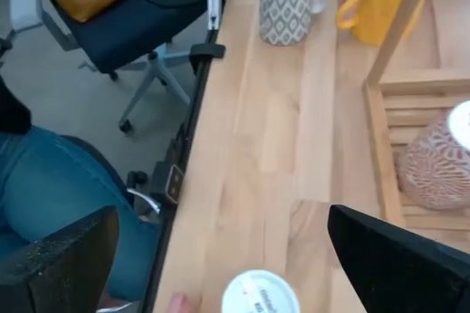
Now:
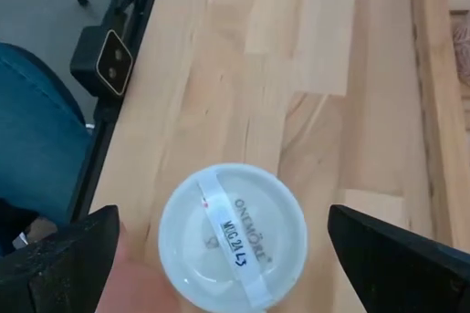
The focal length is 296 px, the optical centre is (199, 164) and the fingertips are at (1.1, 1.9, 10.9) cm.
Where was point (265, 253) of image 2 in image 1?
out of view
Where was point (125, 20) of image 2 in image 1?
[177, 148]
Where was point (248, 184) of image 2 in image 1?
[269, 283]
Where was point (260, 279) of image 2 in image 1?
out of view
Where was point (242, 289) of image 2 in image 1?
out of view
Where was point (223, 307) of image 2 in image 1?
out of view
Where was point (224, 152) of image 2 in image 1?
[250, 242]
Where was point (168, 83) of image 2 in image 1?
[208, 192]
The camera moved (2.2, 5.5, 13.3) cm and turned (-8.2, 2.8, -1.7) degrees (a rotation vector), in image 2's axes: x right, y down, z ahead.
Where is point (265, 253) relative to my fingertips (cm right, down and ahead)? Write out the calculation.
In image 1: out of view, so can't triangulate
Estimated depth ≈ 12.2 cm
Right of the camera = (x - centre x) · depth / focal length = (265 - 199) · 12.2 / 296 = 2.7 cm
Down from the camera = (y - centre y) · depth / focal length = (253 - 164) · 12.2 / 296 = 3.7 cm
From the fingertips = (right, down, depth) - fingertips = (2.7, 3.7, 12.2) - (1.1, 1.9, 10.9) = (1.6, 1.8, 1.3) cm
Would the fingertips close on that exact spot? no
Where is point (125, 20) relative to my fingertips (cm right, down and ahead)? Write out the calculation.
In image 1: (177, 148)
Lens distortion: small
Without the rotation = (177, 148) rotated by (8.2, -2.8, 1.7) degrees = (163, 104)
Disparity in y = 104 - 20 = 84 px
Pixels from centre = 104 - 164 = -60 px
Depth = (focal length · move down - pixels from centre · move ahead) / disparity = (296 · 5.5 - (-60) · 13.3) / 84 = (1628 - (-798)) / 84 = 2426 / 84 = 28.9 cm
Right of the camera ≈ -7.3 cm
Down from the camera ≈ -14.3 cm
From the fingertips = (right, down, depth) - fingertips = (-7.3, -14.3, 28.9) - (1.1, 1.9, 10.9) = (-8.4, -16.2, 18.0) cm
Would the fingertips close on that exact spot? no
